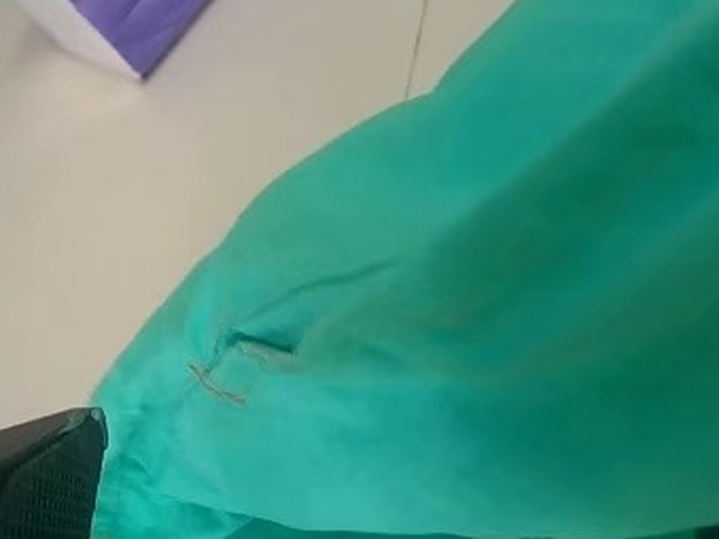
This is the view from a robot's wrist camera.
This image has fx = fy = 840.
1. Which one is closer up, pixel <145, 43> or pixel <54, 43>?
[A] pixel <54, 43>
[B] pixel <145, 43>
B
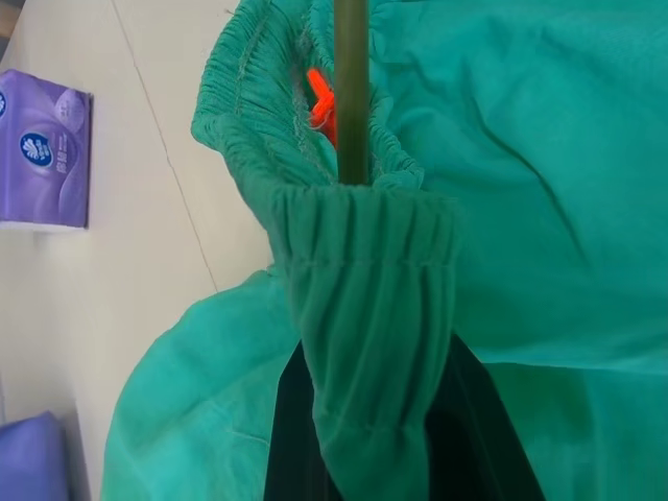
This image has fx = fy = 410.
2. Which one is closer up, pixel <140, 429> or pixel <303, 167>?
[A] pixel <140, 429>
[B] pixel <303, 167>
B
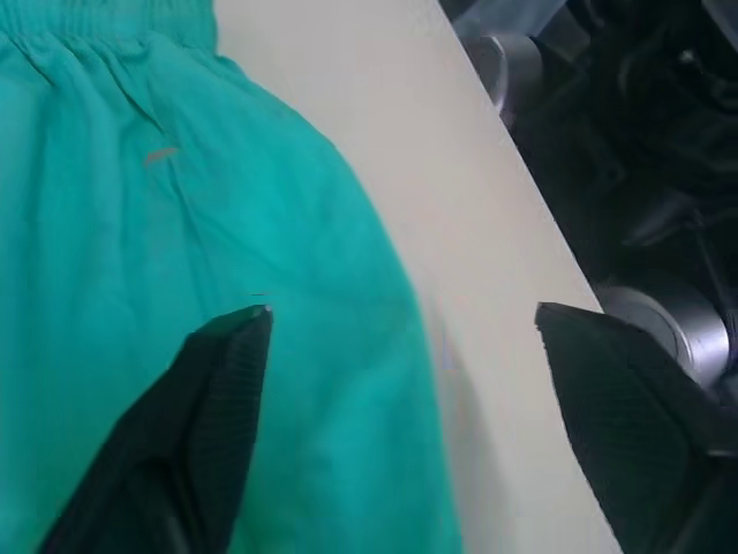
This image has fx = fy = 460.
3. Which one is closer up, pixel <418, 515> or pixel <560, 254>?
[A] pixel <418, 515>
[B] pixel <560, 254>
A
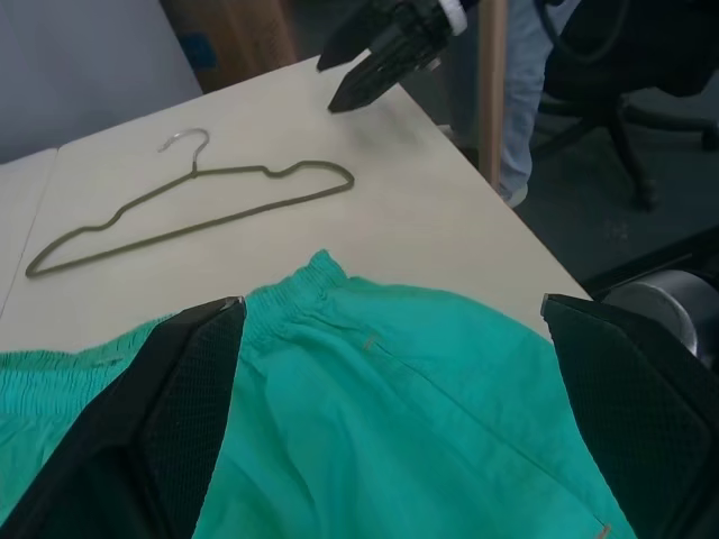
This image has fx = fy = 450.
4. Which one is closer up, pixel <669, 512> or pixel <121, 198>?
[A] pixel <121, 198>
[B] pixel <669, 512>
B
